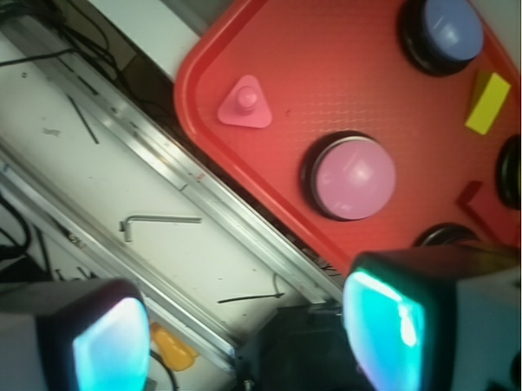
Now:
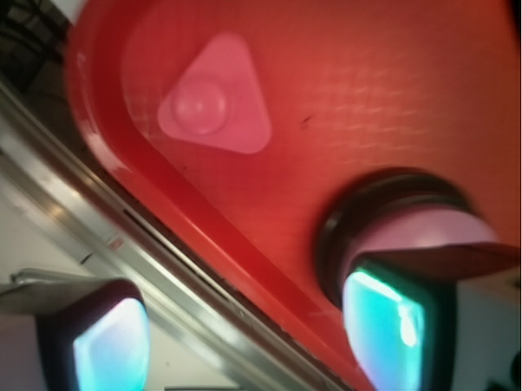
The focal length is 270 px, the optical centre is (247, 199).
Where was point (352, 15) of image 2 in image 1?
[303, 60]
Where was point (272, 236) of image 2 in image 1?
[277, 174]
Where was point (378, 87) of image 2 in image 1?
[320, 92]
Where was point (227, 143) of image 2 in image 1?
[250, 125]
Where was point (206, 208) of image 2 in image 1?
[242, 159]
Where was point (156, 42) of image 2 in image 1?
[213, 80]
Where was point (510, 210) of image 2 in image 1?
[412, 150]
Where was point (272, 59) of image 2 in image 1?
[268, 84]
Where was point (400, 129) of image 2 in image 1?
[335, 112]
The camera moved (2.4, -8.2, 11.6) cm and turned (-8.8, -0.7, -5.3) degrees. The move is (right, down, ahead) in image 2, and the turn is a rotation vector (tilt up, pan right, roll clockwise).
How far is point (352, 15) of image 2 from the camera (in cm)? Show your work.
Match in image 1: (303, 60)
Lens distortion: too large to triangulate
Depth by eye: about 11.5 cm
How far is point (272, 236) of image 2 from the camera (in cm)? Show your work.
Match in image 1: (277, 174)
Lens distortion: small
Corrected for the turn = (277, 174) rotated by (8.8, 0.7, 5.3) degrees = (285, 134)
Shift in y = 134 - 236 = -102 px
Pixels from centre = 134 - 199 = -65 px
Depth = (focal length * move down - pixels from centre * move ahead) / shift = (270 * (-8.2) - (-65) * 11.6) / (-102) = (-2214 - (-754)) / (-102) = -1460 / (-102) = 14.3 cm
